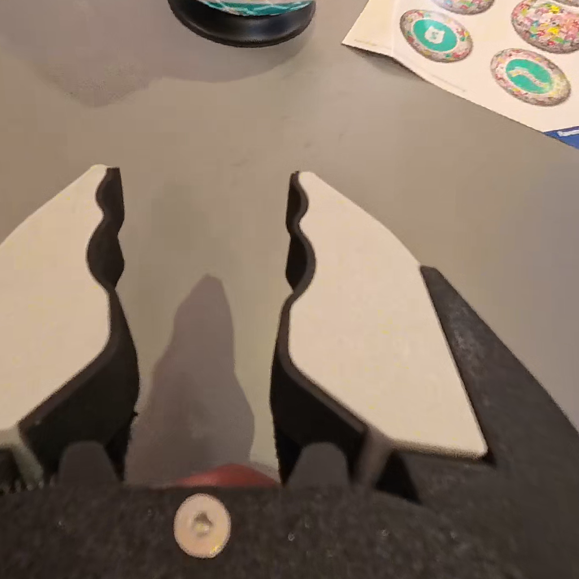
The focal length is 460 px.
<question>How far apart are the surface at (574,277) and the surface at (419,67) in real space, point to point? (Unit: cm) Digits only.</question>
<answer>13.3</answer>
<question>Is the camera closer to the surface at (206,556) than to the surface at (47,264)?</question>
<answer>Yes</answer>
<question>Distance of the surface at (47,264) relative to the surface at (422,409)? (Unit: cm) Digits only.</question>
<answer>6.9</answer>
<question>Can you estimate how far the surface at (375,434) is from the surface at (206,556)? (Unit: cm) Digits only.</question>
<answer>2.8</answer>
